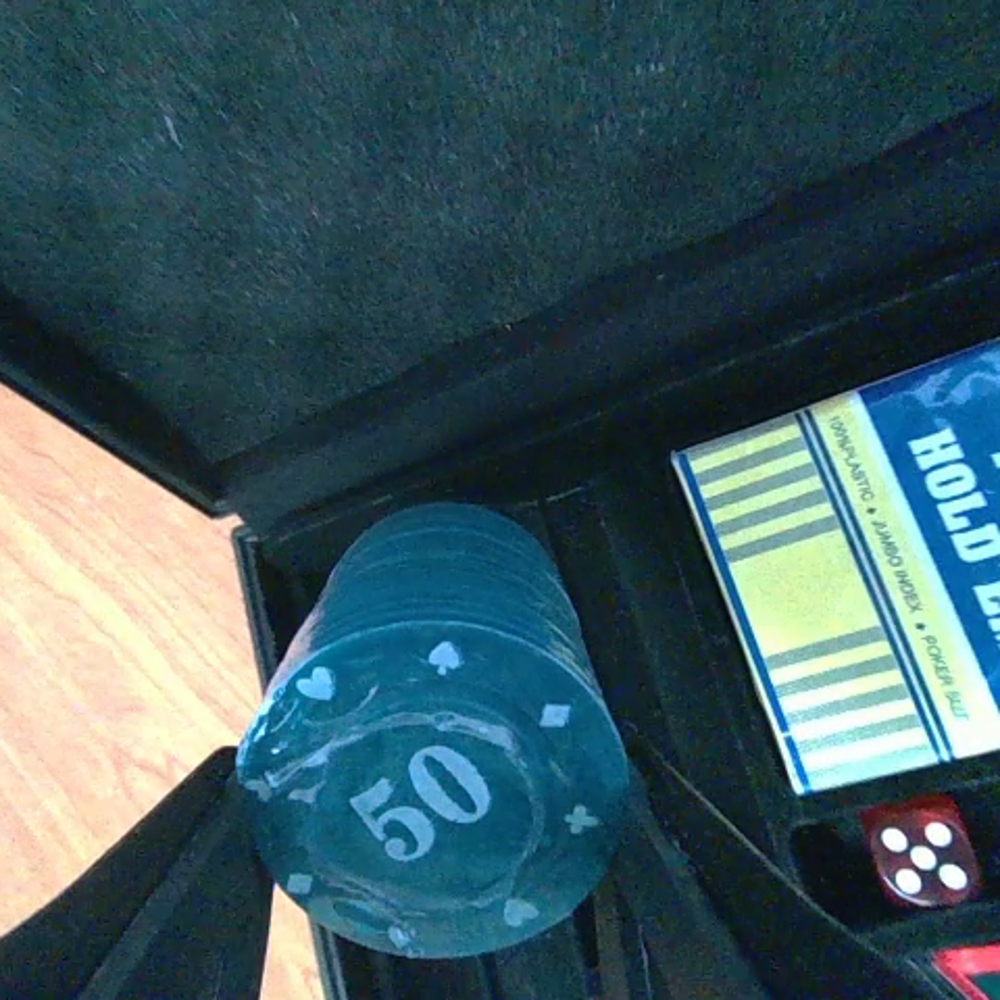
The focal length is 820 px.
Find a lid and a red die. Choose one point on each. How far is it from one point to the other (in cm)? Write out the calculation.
Lid: pixel (303, 248), depth ≈ 14.4 cm
Red die: pixel (917, 838), depth ≈ 14.0 cm
Offset across the image ≈ 14.9 cm
Depth offset = 14.4 - 14.0 = 0.4 cm
Straight-line distance = √(offset across the image² + depth offset²) = √(14.9² + 0.4²) = 14.9 cm
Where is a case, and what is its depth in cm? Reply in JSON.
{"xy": [353, 261], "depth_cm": 14.8}
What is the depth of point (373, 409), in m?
0.174
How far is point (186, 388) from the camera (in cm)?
16.9
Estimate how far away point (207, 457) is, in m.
0.185
